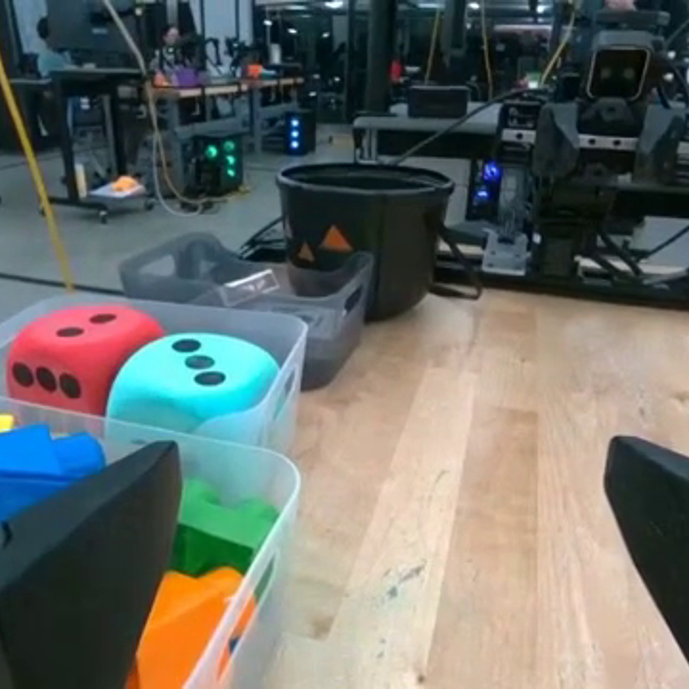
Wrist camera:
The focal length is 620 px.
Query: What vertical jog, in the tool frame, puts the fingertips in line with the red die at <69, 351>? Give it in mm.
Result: down 70
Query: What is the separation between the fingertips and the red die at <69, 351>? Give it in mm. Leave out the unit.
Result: 306
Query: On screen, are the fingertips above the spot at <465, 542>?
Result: yes
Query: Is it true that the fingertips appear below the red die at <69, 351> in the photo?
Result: yes
